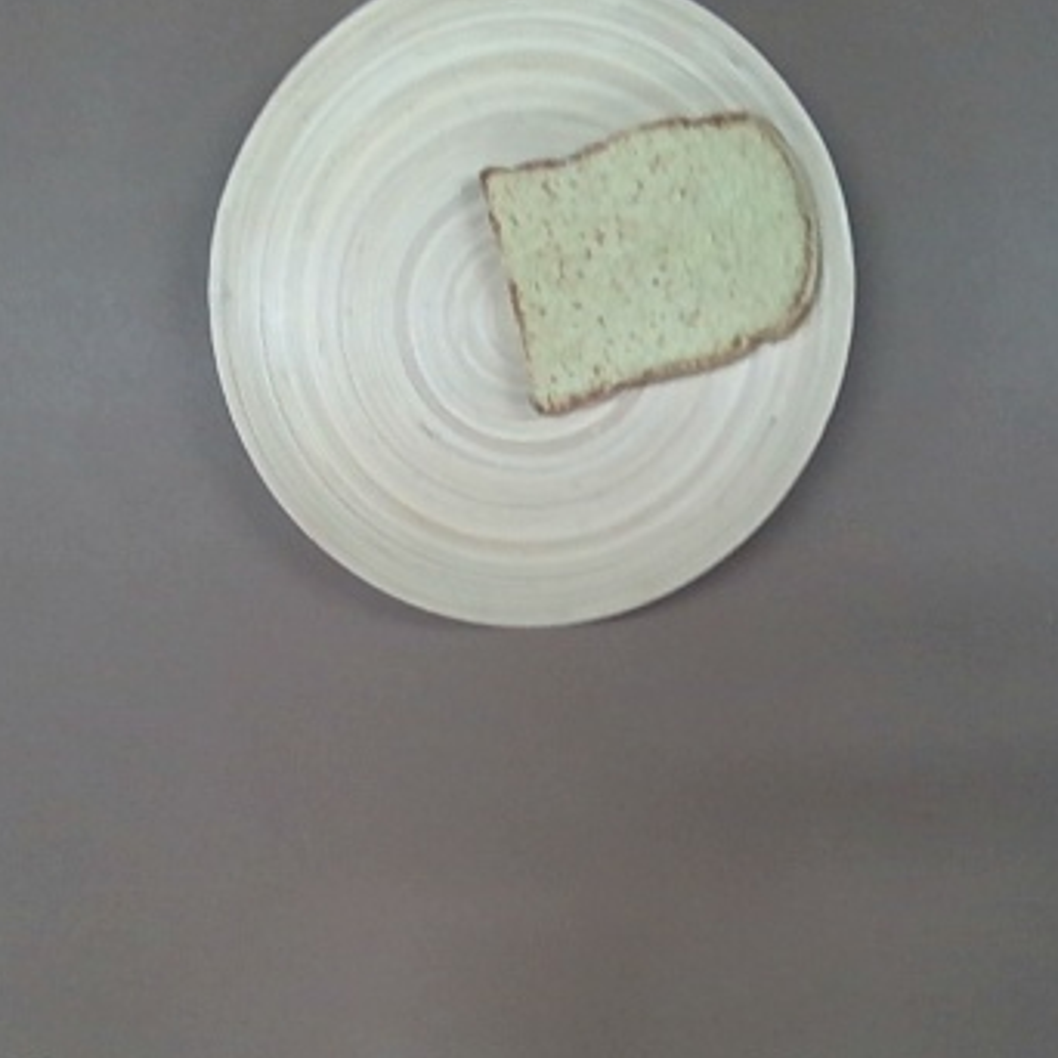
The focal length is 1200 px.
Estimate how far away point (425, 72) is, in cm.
56.2
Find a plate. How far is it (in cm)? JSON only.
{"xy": [382, 332], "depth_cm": 59.5}
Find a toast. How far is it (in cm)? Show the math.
Location: (654, 255)
Edge pixels: (510, 295), (814, 209)
Apparent size = √((814 - 510)² + (295 - 209)²) = 316 px
Physical size ≈ 14.5 cm
Distance = focal length · physical size / apparent size = 1200 · 14.5 / 316 = 55.1 cm
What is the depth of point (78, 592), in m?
0.640
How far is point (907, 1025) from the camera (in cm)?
66.1
